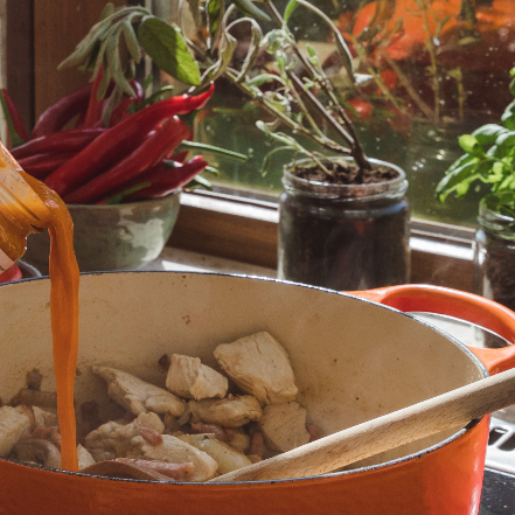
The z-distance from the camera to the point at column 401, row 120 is 120.7 centimeters.
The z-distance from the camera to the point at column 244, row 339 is 89.2 centimeters.
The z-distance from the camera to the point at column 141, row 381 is 91.1 centimeters.
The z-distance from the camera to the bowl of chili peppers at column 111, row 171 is 110.1 centimeters.
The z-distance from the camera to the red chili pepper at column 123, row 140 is 110.3 centimeters.
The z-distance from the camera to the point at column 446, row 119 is 118.6 centimeters.
